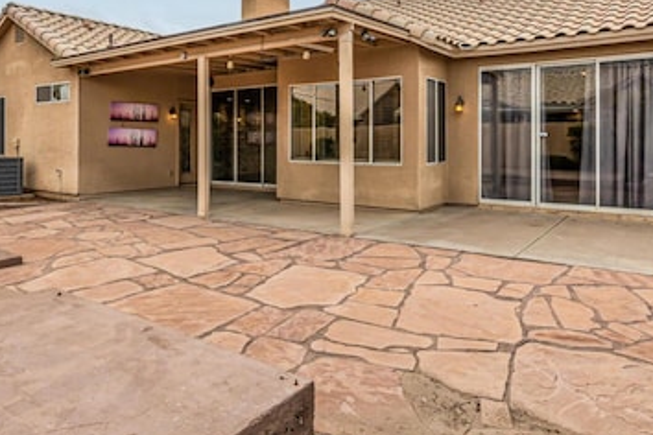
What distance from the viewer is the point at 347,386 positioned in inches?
116

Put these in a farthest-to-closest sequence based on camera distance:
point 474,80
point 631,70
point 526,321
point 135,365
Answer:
point 474,80 → point 631,70 → point 526,321 → point 135,365

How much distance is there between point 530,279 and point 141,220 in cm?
595

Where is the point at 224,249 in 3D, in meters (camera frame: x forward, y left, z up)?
(6.16, 1.24, -0.35)

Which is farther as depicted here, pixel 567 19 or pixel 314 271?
pixel 567 19

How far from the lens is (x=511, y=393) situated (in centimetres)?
291

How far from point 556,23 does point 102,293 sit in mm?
7686

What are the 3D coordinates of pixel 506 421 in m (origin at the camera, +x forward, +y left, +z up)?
(2.65, -0.87, -0.97)

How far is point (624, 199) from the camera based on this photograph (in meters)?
7.72

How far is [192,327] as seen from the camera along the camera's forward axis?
371 cm

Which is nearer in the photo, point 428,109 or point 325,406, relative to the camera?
point 325,406

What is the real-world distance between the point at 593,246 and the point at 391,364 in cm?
407

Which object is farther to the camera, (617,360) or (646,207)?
(646,207)

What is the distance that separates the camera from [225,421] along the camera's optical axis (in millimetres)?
2107

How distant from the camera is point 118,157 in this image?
1161 centimetres

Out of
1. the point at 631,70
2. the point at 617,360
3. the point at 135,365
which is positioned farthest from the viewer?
the point at 631,70

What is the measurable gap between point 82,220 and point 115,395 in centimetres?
669

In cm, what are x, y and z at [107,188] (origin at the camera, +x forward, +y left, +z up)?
(1147, 502, 70)

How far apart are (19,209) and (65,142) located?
7.05 ft

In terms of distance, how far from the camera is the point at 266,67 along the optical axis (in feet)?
36.3

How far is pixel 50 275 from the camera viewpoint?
16.5ft

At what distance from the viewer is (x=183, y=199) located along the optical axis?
10.6 m

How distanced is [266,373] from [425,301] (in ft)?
7.04
